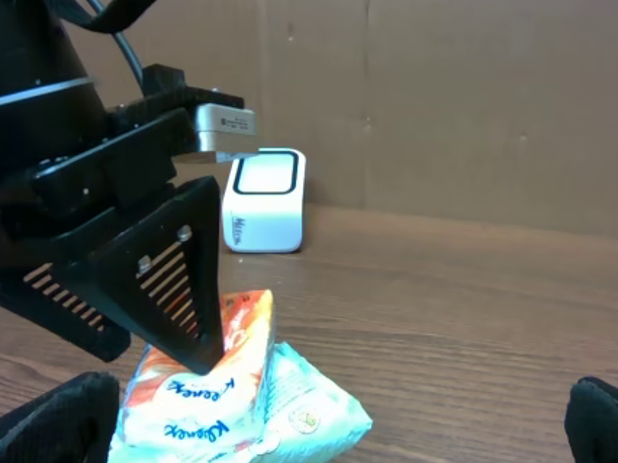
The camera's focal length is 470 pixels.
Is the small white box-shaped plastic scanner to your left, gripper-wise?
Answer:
yes
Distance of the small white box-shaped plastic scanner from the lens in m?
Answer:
roughly 0.520 m
